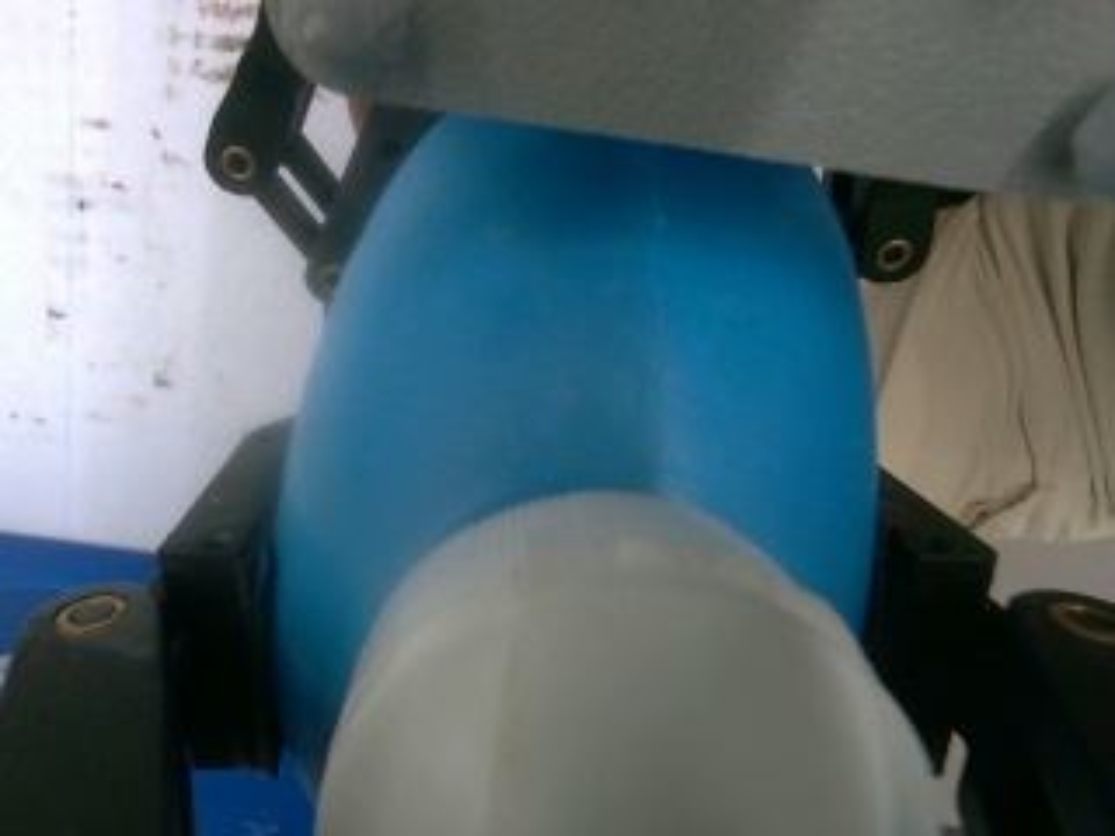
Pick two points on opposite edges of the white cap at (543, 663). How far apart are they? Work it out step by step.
True size ~ 3.6 cm
Edge pixels: (360, 663), (865, 663)
Apparent size = 865 - 360 = 505 px
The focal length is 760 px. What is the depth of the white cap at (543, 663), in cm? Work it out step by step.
Distance from the camera = focal length * true size / apparent size = 760 * 3.6 / 505 = 5.4 cm
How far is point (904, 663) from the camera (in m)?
0.08
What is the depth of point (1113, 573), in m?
0.34
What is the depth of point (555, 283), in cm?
6.9
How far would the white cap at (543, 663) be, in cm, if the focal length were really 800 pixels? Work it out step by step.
Distance from the camera = focal length * true size / apparent size = 800 * 3.6 / 505 = 5.7 cm
